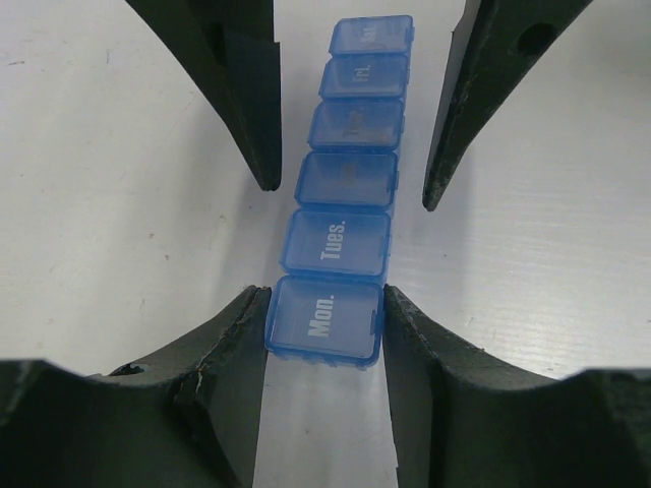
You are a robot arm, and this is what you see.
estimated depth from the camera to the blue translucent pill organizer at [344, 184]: 15.7 cm
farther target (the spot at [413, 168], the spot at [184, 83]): the spot at [184, 83]
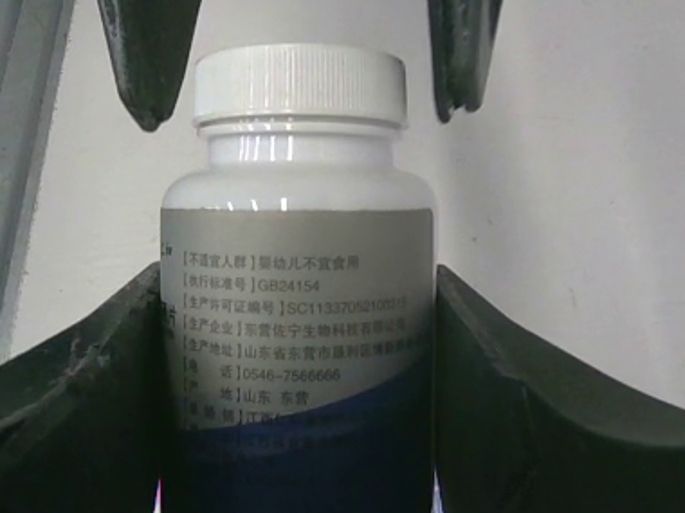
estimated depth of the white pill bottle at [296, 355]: 10.7 cm
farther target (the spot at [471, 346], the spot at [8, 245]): the spot at [8, 245]
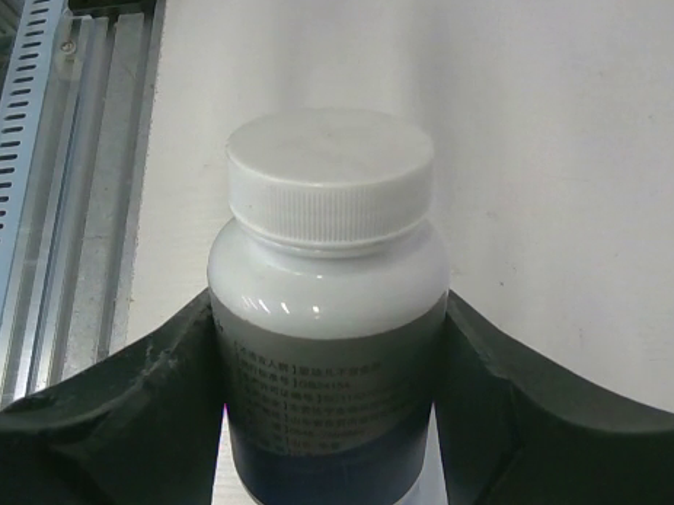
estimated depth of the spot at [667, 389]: 29.7 cm
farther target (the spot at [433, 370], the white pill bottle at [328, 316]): the spot at [433, 370]
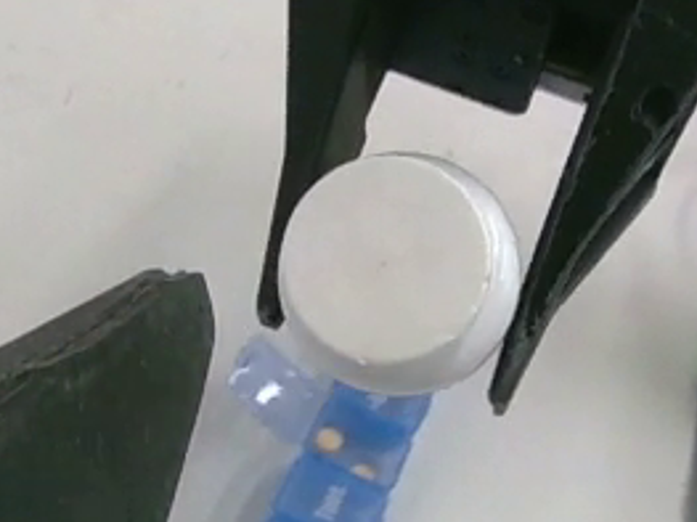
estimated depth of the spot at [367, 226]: 19.4 cm
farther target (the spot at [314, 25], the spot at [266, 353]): the spot at [266, 353]
